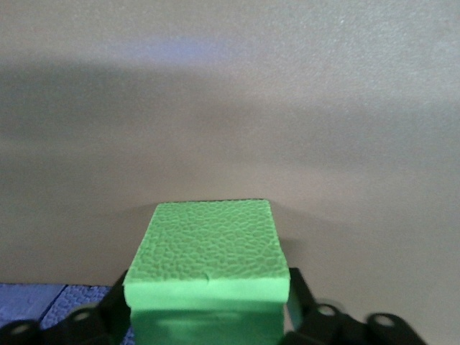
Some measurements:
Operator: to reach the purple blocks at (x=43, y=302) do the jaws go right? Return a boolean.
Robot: false
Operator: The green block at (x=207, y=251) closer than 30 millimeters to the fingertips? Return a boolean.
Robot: false
